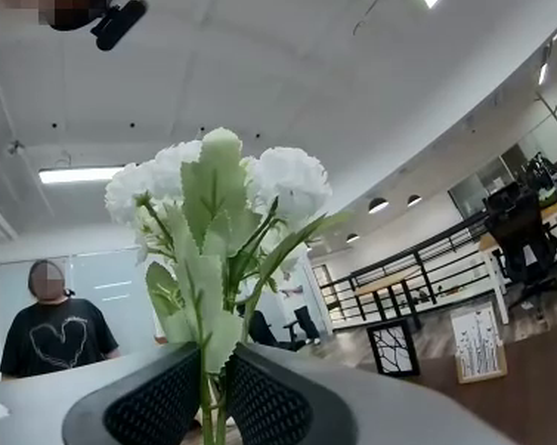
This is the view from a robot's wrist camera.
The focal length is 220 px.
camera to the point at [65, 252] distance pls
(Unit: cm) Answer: 216 cm
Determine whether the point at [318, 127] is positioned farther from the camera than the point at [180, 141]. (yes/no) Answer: yes
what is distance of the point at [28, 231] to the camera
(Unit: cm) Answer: 190 cm
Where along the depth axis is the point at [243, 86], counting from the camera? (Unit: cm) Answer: 276 cm
